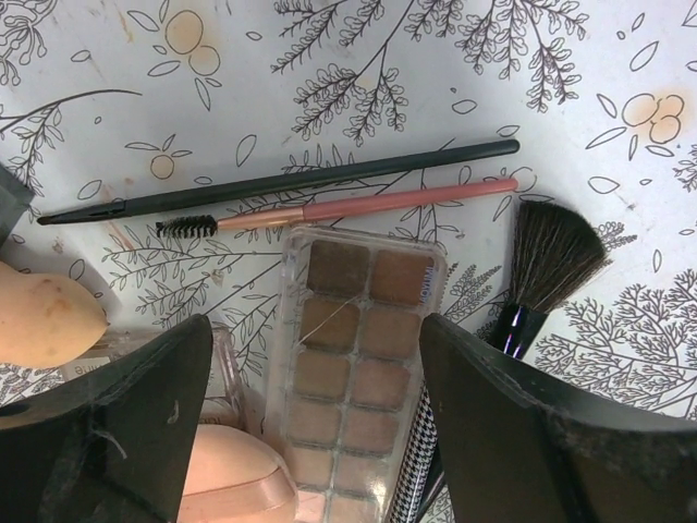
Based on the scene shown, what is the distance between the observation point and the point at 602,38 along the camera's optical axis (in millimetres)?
136

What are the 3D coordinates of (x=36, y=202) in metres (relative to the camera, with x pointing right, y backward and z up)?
(-0.111, -0.160, 0.021)

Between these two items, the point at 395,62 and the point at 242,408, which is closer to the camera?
the point at 395,62

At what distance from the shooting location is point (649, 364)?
6.59 inches

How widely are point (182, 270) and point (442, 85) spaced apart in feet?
0.349

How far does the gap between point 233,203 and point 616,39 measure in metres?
0.123

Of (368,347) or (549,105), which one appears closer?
(549,105)

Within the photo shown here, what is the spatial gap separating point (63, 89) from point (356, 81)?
3.75 inches

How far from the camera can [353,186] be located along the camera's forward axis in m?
0.153

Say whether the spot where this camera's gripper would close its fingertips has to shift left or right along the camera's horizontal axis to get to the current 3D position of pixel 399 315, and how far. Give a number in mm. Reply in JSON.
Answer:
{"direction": "right", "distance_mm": 28}

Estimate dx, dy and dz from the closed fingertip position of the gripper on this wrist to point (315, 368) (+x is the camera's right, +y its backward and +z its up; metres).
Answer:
(-0.002, -0.025, -0.020)

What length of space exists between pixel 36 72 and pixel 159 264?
0.073m

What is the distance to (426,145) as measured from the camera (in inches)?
5.82

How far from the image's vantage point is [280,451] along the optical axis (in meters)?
0.187

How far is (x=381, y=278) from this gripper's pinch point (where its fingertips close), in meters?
0.028

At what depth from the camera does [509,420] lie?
8.2 centimetres

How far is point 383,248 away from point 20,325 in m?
0.118

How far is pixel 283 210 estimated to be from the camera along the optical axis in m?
0.153

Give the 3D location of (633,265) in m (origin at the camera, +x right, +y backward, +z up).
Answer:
(0.091, -0.157, -0.001)

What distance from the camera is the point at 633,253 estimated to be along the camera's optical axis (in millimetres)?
155

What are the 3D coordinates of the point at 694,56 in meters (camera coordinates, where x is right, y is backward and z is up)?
(0.096, -0.137, 0.057)

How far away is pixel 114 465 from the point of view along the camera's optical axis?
0.077 m

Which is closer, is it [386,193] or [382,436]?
[386,193]

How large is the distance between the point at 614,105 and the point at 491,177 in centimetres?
3.9

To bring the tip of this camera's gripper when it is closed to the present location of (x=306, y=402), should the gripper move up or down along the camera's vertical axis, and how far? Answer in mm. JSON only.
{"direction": "down", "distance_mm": 34}
